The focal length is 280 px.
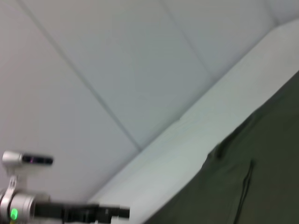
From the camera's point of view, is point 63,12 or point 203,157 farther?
point 63,12

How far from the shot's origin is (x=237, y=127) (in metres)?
0.627

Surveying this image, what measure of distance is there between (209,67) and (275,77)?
32.6 centimetres

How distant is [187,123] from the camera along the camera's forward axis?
2.779 feet

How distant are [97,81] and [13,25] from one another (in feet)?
0.857

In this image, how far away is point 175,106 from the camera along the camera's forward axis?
96.4 cm

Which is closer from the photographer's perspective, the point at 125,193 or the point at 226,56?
the point at 125,193

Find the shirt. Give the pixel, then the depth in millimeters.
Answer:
[267, 187], 409 millimeters

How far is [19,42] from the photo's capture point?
0.766 meters

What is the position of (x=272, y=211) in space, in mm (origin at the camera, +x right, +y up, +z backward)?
(159, -128, -367)

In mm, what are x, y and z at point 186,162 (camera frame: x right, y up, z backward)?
(84, -114, -641)

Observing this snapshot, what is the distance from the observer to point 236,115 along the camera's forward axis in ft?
2.235

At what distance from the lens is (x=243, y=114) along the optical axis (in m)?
0.662

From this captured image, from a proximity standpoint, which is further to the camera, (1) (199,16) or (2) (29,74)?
(1) (199,16)

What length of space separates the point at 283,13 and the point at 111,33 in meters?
0.666

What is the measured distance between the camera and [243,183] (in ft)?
1.470

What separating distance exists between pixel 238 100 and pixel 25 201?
55.4cm

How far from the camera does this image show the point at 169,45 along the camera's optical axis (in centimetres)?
95.5
